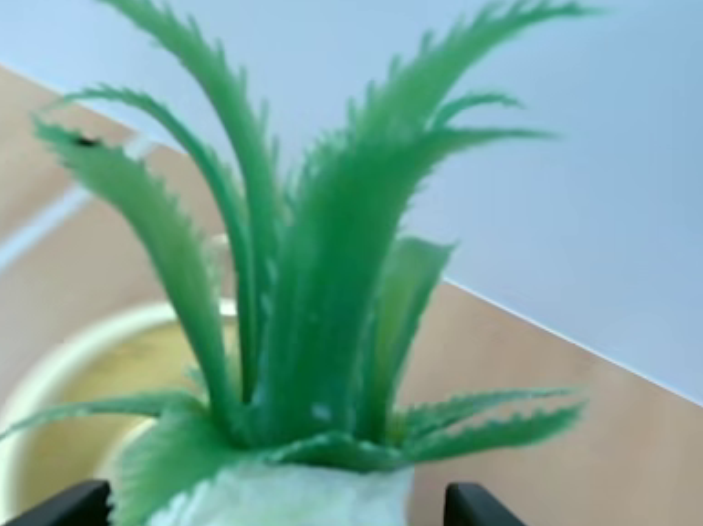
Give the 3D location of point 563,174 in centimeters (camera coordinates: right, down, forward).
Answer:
(10.2, -4.2, 34.5)

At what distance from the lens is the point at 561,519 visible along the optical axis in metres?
0.350

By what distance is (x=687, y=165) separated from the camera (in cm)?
30.9

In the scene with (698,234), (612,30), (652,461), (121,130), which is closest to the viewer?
(612,30)

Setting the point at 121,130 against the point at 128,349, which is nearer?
the point at 128,349

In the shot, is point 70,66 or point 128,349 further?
point 70,66

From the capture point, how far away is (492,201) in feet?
1.239

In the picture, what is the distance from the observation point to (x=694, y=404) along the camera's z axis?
39.8 centimetres

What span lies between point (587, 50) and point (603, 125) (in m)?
0.035

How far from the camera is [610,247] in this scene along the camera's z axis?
357 mm

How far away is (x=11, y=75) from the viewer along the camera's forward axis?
0.558 meters

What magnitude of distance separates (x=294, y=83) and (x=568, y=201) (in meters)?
0.159

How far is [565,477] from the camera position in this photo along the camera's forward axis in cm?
36.6

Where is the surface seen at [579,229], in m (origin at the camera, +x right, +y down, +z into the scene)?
(0.116, -0.017, 0.361)

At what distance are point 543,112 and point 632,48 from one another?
4.9cm

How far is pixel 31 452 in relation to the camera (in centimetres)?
32.7

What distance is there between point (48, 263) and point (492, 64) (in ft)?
0.941

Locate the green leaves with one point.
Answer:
[304, 240]
